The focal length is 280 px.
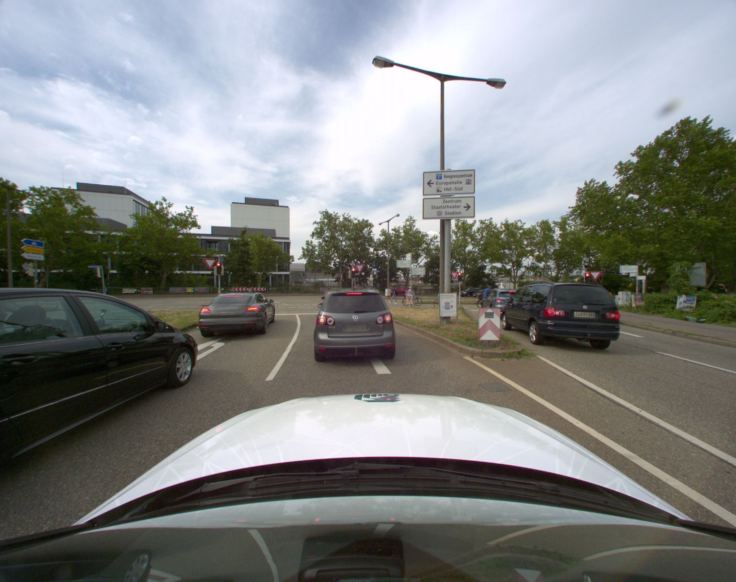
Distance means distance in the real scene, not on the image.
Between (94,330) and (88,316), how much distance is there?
7.8 inches

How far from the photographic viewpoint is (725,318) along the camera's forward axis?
12.4 m

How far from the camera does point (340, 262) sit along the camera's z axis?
45.3m

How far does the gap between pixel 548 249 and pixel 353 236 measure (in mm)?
46323

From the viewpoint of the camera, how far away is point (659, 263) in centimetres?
3230

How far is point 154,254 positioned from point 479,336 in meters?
42.9

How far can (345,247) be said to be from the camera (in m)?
45.6

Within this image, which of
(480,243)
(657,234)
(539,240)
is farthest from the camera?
(539,240)

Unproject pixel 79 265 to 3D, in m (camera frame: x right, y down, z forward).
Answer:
(-35.54, -2.86, 33.38)

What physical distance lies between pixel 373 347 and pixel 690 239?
48.9 metres

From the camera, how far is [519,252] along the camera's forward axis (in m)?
54.3

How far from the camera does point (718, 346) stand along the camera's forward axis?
8048 mm

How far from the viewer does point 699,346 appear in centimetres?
795

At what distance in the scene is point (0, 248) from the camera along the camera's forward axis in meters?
29.2

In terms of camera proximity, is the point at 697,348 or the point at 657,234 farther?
the point at 657,234

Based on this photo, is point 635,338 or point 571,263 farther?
point 571,263

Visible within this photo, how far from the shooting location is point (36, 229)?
99.5ft

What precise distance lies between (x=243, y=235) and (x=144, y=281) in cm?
1398

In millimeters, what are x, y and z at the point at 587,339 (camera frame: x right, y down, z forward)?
(5809, 1333, 7464)

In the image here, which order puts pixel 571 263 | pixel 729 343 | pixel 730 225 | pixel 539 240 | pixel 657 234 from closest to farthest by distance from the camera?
1. pixel 729 343
2. pixel 730 225
3. pixel 657 234
4. pixel 539 240
5. pixel 571 263

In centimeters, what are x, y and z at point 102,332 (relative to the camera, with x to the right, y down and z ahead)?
(-300, 47, 306)

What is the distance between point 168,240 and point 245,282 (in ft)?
35.0

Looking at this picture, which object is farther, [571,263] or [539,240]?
[571,263]
